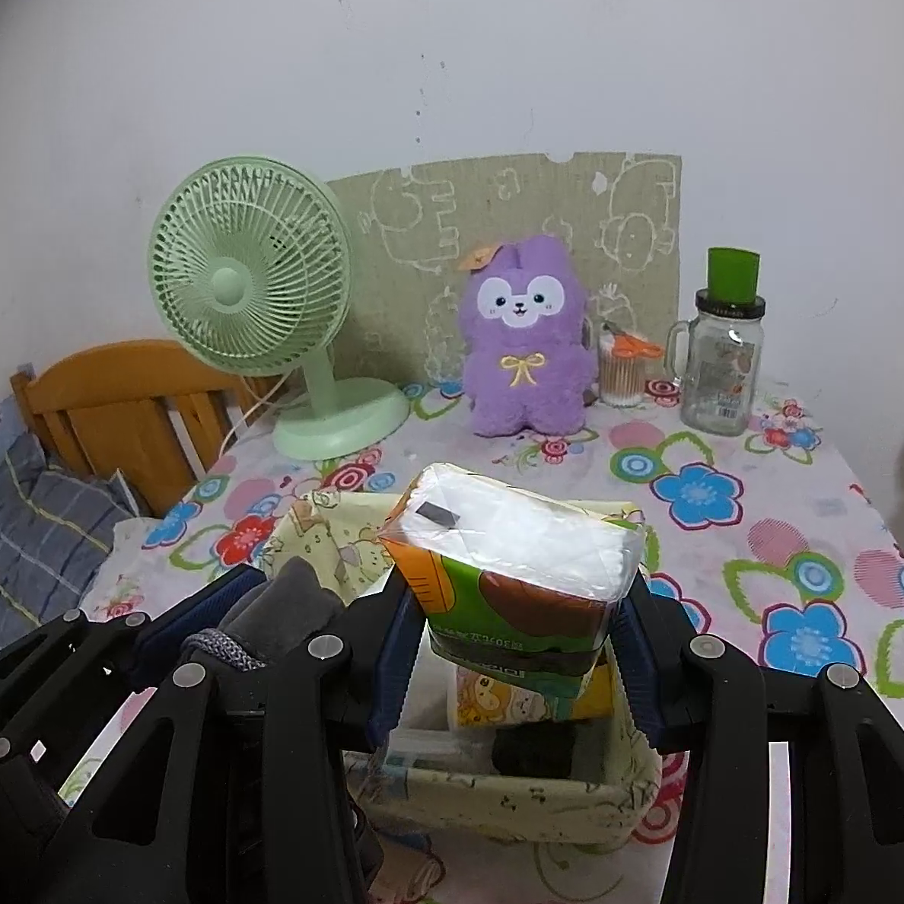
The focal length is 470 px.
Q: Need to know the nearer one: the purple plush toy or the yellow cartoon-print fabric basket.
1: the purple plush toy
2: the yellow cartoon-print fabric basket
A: 2: the yellow cartoon-print fabric basket
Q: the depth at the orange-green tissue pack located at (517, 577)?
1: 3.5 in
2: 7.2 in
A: 1: 3.5 in
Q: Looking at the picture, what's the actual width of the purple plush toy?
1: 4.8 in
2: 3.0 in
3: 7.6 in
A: 1: 4.8 in
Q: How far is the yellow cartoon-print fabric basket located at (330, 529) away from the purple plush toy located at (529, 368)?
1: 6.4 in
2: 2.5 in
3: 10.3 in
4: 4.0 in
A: 3: 10.3 in
